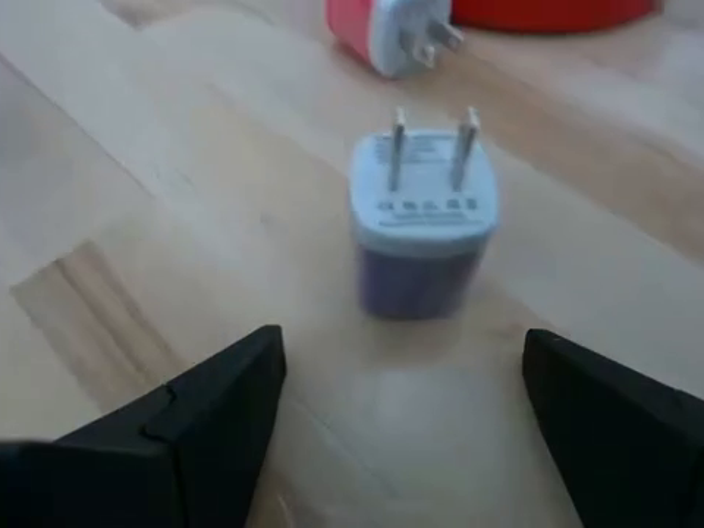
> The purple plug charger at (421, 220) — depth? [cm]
8.9 cm
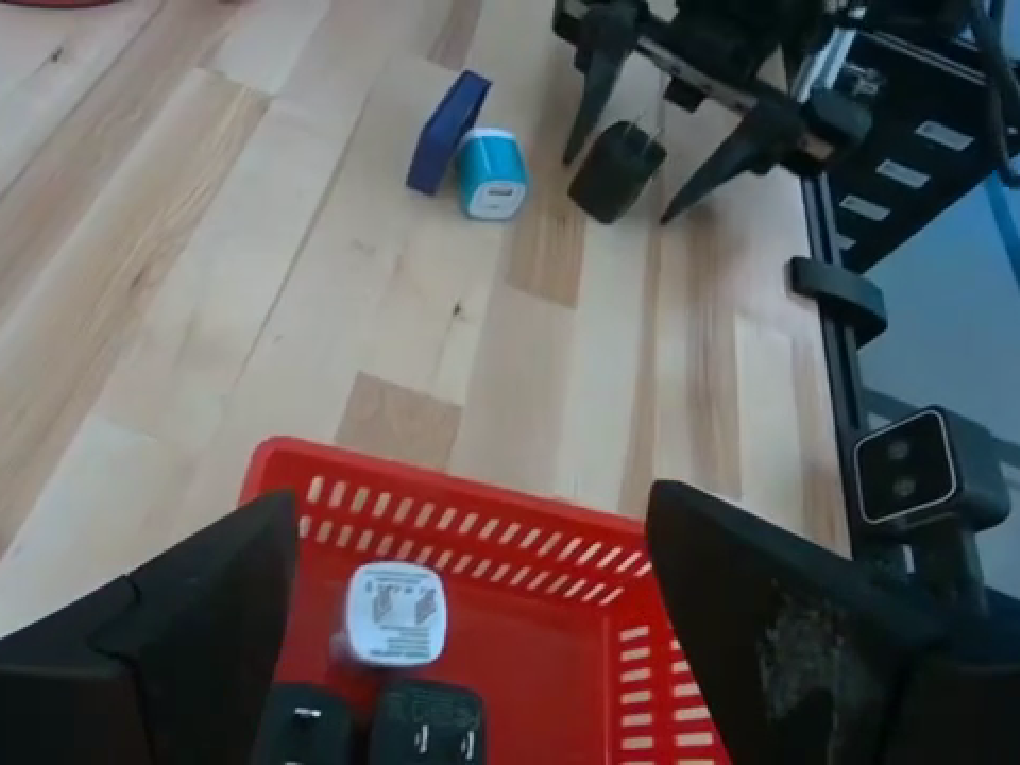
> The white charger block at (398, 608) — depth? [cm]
20.3 cm
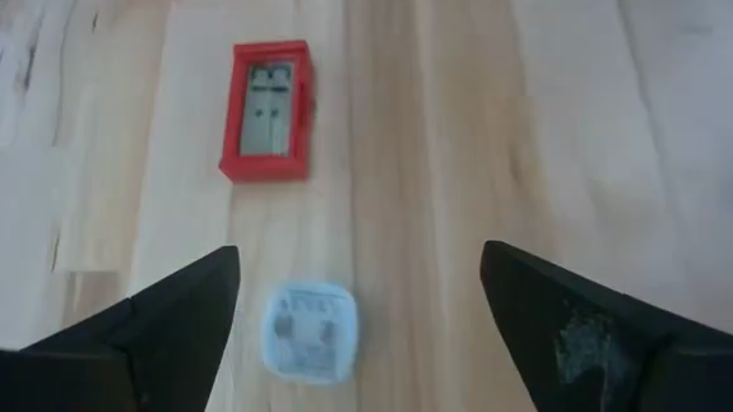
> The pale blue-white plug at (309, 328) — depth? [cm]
12.8 cm
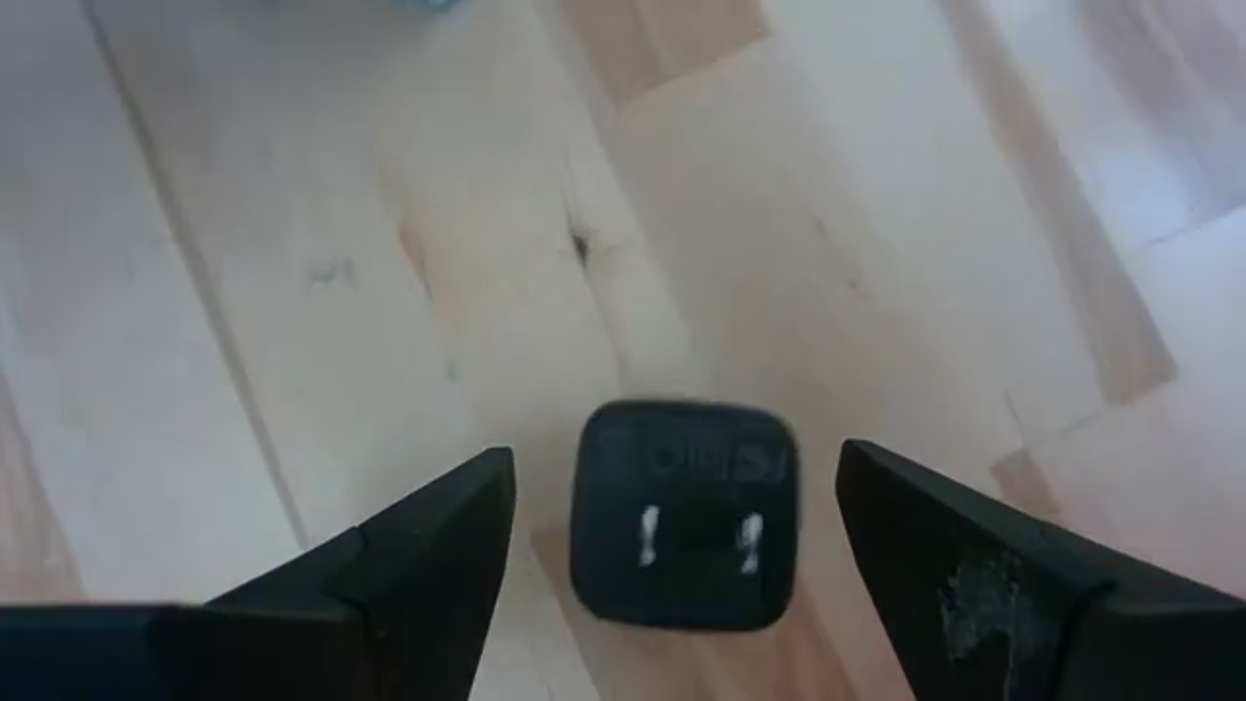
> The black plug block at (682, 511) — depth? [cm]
8.8 cm
